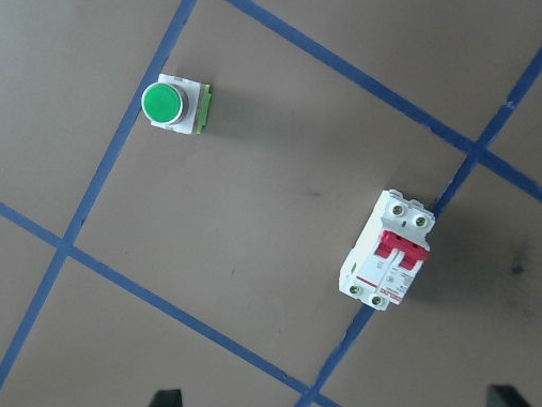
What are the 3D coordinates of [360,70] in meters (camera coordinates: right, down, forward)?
(0.066, -0.098, 0.364)

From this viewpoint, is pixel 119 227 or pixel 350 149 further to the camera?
pixel 119 227

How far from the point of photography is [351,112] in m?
0.370

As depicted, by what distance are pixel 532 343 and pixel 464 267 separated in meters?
0.085

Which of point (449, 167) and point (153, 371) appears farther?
point (153, 371)

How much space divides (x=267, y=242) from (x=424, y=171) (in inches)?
5.28

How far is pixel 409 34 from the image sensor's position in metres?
0.355

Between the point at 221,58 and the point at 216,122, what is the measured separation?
0.048 meters

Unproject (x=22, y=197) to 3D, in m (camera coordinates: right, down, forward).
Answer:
(-0.206, -0.005, 0.420)

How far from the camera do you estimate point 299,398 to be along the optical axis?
1.373 feet

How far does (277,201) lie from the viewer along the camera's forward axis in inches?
15.36

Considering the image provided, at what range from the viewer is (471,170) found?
0.365 meters

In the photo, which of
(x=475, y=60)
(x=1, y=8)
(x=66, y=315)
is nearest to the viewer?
(x=475, y=60)

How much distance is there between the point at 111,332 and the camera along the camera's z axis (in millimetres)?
432

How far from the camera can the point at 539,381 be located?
0.388 m

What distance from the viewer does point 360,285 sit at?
0.342 metres

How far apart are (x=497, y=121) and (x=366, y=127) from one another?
95mm

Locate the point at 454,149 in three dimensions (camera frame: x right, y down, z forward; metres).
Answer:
(0.137, -0.040, 0.364)

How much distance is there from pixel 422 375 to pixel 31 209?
353 millimetres

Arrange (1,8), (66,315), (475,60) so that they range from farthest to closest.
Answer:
(66,315) → (1,8) → (475,60)

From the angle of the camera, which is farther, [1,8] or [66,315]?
[66,315]

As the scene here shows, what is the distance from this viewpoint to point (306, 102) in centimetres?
37.4

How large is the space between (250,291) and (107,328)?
5.19 inches
